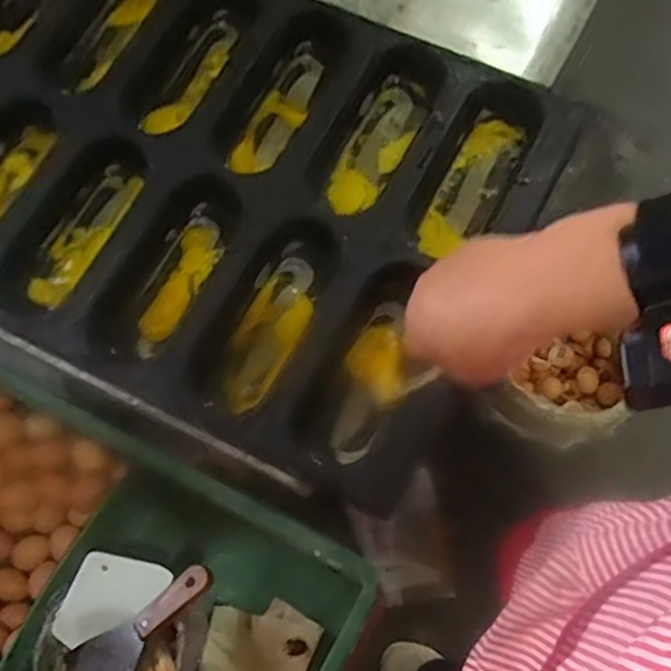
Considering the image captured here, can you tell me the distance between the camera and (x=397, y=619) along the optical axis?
116.8 centimetres

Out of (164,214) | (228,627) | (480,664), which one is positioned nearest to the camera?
(480,664)

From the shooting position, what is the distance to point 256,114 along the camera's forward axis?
26.58 inches

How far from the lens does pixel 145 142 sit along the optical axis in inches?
25.47

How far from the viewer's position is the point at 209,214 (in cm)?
64.4

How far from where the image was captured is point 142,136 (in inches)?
25.56

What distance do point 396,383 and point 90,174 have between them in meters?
0.340

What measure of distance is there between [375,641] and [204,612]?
46.7cm

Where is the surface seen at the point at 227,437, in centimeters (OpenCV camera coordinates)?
(-8.8, 8.5, 54.9)

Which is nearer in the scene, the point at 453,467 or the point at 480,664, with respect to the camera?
the point at 480,664

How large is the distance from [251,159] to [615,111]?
1159 millimetres

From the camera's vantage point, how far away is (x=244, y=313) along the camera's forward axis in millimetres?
590

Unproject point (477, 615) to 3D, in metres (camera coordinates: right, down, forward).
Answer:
(0.264, 0.522, 1.188)

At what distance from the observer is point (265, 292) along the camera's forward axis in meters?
0.599

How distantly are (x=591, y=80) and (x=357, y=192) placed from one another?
43.21 inches

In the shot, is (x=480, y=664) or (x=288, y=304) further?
(x=288, y=304)

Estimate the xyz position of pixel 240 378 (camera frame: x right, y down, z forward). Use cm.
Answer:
(-7.8, 3.8, 56.6)

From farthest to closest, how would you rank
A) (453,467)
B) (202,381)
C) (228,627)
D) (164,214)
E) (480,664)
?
(453,467) > (228,627) > (164,214) > (202,381) > (480,664)

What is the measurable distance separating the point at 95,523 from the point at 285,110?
54.0 cm

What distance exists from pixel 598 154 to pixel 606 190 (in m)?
0.084

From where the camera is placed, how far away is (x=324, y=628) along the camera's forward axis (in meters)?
0.812

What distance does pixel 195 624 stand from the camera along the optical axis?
781 mm

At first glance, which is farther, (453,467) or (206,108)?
(453,467)
